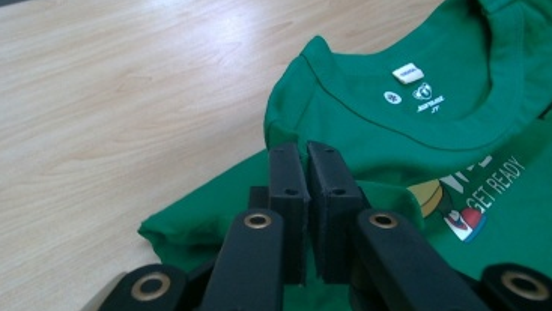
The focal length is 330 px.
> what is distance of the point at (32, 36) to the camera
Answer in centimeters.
31.2 centimeters
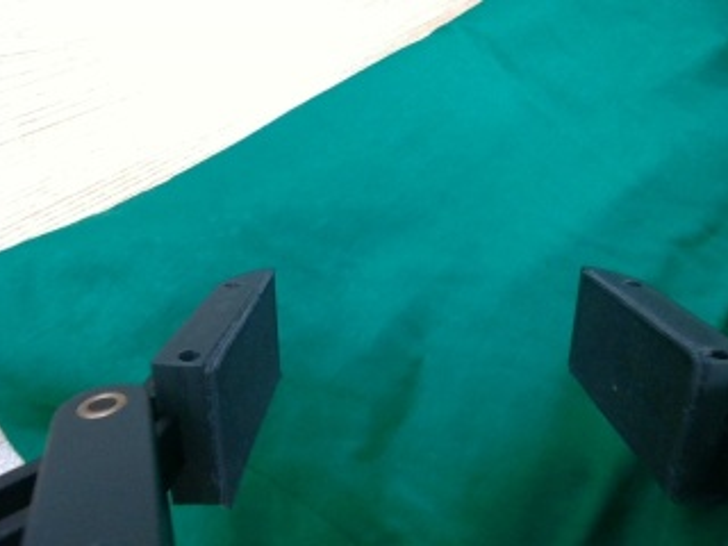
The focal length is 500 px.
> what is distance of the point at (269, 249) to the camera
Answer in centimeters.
12.4 centimeters
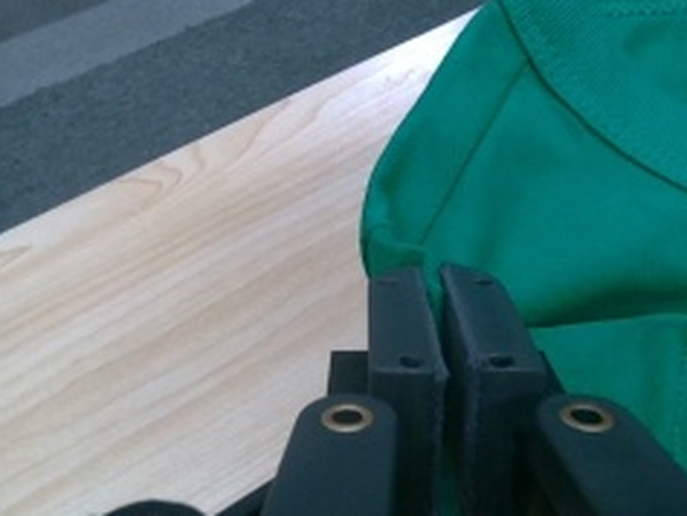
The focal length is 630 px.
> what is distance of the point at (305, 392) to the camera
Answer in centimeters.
25.7 centimeters
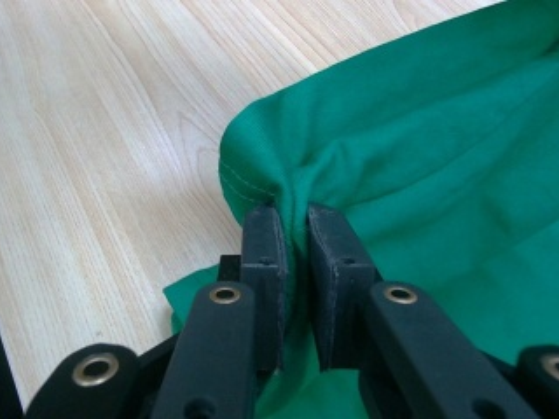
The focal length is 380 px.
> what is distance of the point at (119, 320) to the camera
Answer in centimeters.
17.2 centimeters
